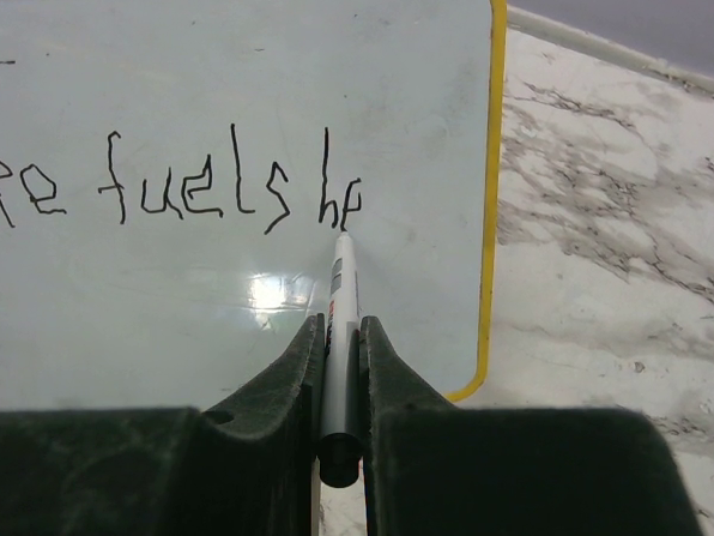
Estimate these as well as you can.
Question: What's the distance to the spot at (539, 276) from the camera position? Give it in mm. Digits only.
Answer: 320

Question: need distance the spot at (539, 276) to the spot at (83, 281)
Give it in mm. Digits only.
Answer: 274

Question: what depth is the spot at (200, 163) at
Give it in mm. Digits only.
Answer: 206

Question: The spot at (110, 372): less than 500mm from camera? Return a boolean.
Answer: true

